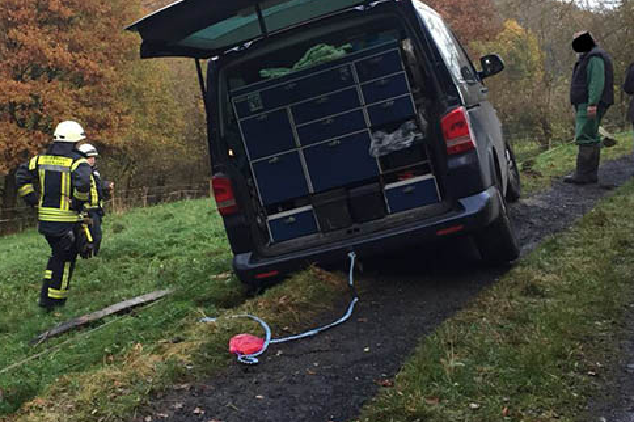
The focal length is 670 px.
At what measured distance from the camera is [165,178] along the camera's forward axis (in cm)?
2802

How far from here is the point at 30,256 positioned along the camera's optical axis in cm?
1146

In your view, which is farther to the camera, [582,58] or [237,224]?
[582,58]

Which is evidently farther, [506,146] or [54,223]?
[506,146]

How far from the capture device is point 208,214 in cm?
1352

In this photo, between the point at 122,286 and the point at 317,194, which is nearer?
the point at 317,194

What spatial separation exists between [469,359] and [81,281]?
582 cm

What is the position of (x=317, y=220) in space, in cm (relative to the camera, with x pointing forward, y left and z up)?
(585, 0, -9)

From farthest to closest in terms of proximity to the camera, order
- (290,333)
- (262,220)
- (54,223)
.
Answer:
(54,223), (262,220), (290,333)

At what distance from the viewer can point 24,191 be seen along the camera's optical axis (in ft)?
22.4

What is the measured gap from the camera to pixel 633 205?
8119 millimetres

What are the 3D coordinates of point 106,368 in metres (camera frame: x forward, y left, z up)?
(4.32, 1.40, -1.05)

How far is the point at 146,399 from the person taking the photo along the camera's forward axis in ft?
12.6

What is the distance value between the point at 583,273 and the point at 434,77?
1.99 m

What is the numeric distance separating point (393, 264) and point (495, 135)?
1856 mm

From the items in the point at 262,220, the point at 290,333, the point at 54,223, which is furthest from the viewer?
the point at 54,223

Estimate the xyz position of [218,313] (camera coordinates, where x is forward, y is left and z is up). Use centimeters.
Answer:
(565, 85, -88)

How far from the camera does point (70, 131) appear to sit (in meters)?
7.20

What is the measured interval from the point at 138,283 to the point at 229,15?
12.8ft

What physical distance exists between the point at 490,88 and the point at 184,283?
22.5 metres

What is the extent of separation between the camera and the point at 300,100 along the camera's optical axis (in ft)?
19.0

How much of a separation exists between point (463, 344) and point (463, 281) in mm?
1482

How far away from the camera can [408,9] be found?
5.52 m
